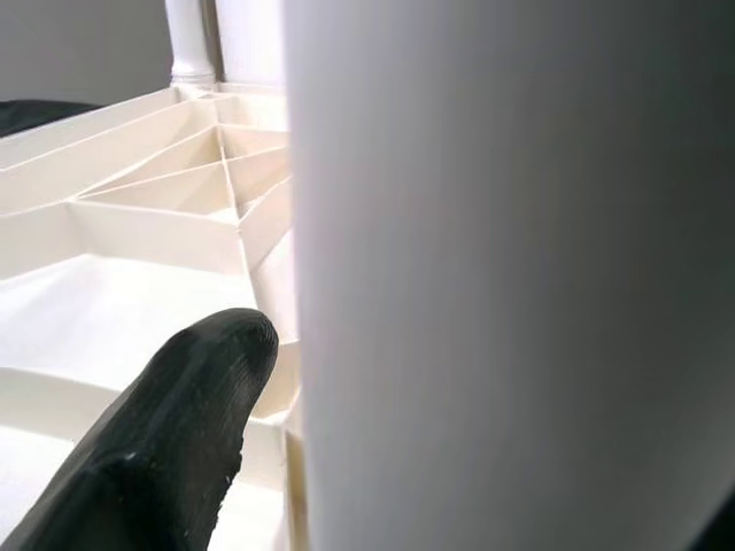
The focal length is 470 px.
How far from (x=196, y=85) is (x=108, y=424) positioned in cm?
56.2

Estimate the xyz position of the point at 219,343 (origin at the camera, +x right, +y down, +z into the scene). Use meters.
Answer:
(-0.025, 0.012, 0.078)

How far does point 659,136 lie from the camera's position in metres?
0.070

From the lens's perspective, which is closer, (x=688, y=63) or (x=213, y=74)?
(x=688, y=63)

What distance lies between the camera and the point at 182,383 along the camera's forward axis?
66mm

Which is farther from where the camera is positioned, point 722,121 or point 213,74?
point 213,74

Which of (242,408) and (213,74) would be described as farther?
(213,74)

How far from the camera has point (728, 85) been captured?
66mm

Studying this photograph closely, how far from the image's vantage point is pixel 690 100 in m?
0.068

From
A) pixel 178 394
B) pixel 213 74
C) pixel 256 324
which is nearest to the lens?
pixel 178 394

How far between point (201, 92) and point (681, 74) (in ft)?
1.831

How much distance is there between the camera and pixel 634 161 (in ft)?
0.234

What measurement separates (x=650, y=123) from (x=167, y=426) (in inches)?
3.23

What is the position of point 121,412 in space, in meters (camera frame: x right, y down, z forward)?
(-0.033, 0.019, 0.062)

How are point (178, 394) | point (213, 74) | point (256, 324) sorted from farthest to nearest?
point (213, 74)
point (256, 324)
point (178, 394)

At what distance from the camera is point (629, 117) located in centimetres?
7.1

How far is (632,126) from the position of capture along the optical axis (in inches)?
2.79

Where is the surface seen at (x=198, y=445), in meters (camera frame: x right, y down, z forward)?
(-0.024, 0.025, 0.066)

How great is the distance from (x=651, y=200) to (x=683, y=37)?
24 millimetres

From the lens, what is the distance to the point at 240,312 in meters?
0.099

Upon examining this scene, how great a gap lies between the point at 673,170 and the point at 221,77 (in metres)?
0.567

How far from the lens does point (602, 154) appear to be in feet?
0.239
